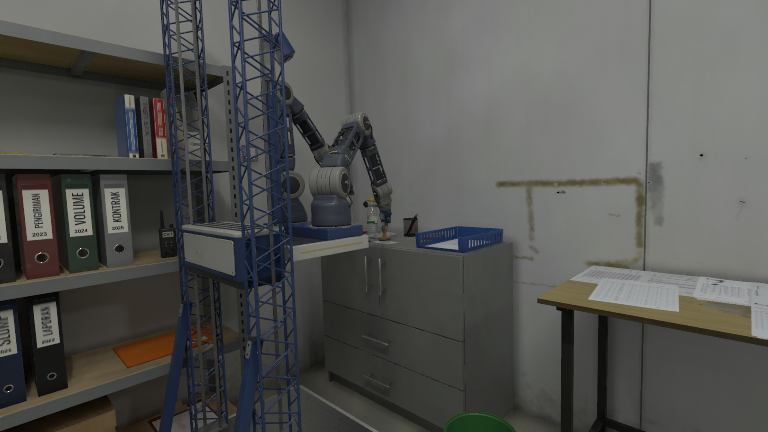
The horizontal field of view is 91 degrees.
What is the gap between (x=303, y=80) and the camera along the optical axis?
7.270ft

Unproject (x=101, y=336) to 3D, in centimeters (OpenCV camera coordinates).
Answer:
(-116.6, 49.7, 155.1)

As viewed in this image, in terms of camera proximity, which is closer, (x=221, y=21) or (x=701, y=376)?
(x=701, y=376)

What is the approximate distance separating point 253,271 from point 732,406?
1631 mm

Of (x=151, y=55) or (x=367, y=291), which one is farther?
(x=367, y=291)

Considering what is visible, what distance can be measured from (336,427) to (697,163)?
5.285ft

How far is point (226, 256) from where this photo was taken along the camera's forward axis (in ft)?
3.483

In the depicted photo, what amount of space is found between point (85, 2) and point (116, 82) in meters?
0.306

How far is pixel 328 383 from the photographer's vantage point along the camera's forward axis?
212.0 centimetres

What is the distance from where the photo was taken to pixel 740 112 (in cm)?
120.7

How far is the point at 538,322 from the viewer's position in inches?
67.59

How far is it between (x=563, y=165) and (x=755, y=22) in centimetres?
69.7

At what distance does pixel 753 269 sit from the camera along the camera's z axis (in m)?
1.214

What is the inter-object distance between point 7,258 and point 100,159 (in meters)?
0.378

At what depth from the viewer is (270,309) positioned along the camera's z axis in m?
2.106

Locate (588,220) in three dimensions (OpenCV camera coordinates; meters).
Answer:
(0.838, 0.018, 1.540)

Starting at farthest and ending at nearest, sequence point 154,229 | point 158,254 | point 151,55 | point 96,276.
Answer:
point 154,229 → point 158,254 → point 151,55 → point 96,276

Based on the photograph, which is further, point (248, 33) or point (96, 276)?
point (248, 33)

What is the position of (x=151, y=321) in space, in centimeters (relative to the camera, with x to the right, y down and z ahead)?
(-104.0, 47.2, 168.1)

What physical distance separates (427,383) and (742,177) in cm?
134.6

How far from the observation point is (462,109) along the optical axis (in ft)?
6.246

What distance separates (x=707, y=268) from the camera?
4.242ft

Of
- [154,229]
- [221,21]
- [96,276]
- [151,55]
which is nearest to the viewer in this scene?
[96,276]
